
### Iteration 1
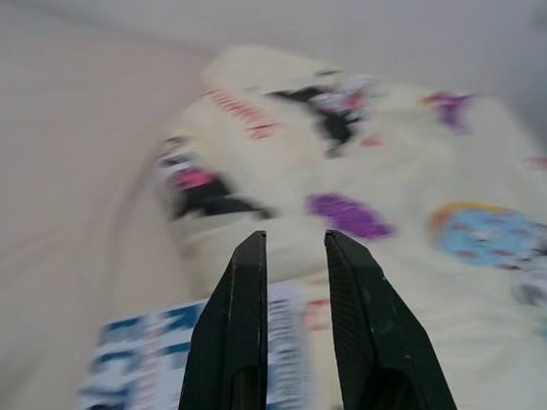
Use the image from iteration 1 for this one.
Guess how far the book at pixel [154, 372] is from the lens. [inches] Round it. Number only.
13


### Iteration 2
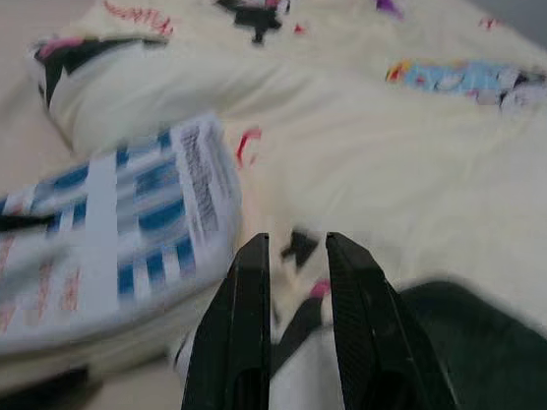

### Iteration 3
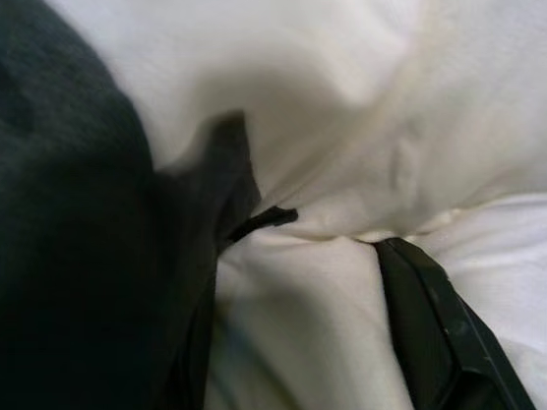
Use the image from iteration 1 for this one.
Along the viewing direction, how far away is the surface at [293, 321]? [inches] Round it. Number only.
14

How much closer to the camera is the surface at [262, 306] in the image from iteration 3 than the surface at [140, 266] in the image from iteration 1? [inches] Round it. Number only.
14

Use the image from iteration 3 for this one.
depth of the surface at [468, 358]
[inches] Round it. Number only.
3

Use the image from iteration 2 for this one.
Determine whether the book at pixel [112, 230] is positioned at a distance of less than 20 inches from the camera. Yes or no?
yes

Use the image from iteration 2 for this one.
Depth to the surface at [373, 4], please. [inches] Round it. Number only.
26

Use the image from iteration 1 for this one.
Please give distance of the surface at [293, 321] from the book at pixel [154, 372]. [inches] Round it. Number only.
5

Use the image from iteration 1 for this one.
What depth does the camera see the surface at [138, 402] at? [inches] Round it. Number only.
13

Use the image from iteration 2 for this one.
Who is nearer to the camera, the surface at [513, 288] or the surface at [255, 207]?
surface at [513, 288]

